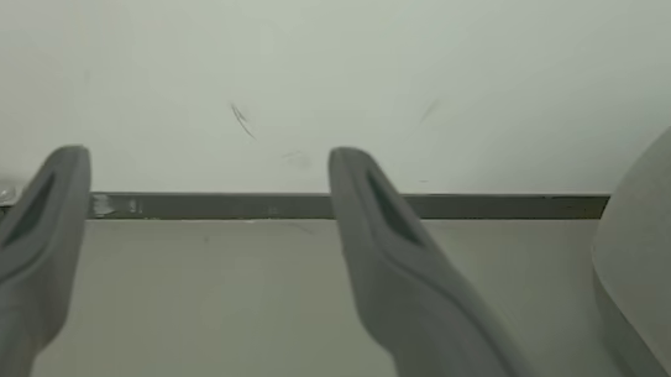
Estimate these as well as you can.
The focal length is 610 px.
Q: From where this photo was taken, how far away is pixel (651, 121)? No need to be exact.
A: 98 centimetres from the camera.
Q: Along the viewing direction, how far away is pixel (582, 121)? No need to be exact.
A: Roughly 96 centimetres.
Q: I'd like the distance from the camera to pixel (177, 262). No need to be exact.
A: It's 86 centimetres away.
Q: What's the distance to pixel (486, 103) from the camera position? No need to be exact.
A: 91 centimetres, roughly.
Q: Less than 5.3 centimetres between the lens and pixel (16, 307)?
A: No
